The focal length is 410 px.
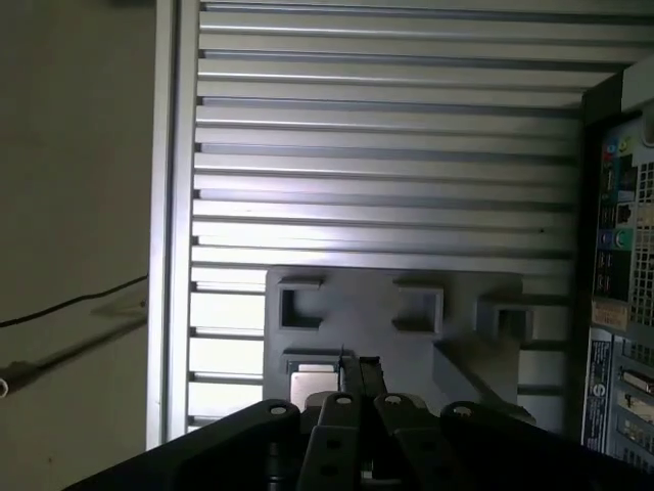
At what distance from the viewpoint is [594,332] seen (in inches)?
12.80

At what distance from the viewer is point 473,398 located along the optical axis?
237 mm

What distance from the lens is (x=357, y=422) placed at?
10.2cm

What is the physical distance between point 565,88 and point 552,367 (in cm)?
23.8

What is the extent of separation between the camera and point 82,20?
3.801 ft

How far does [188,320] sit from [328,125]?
207mm

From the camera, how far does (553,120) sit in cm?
33.8

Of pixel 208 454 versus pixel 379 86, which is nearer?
pixel 208 454

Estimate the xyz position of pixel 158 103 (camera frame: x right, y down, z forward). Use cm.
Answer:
(-14.5, -12.6, 34.4)

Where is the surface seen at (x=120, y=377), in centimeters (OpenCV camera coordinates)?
(-62.0, 38.0, 119.5)

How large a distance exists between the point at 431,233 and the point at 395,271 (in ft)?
0.15

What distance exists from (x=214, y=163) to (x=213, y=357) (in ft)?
0.55

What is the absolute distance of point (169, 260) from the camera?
1.152 feet

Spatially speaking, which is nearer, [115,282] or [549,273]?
[549,273]

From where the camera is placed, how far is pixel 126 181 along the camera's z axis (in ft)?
3.85

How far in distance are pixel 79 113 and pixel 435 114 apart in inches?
47.11

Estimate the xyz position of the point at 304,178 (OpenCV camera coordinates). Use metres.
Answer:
(-0.020, -0.061, 0.344)

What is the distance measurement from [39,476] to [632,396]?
1562 mm

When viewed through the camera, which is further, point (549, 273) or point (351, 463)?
point (549, 273)

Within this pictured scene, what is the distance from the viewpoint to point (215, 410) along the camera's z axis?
354 mm

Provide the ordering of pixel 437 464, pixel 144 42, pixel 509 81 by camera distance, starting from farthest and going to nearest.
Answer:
pixel 144 42
pixel 509 81
pixel 437 464

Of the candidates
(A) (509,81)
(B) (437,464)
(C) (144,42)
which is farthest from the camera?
(C) (144,42)

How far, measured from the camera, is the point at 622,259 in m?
0.29
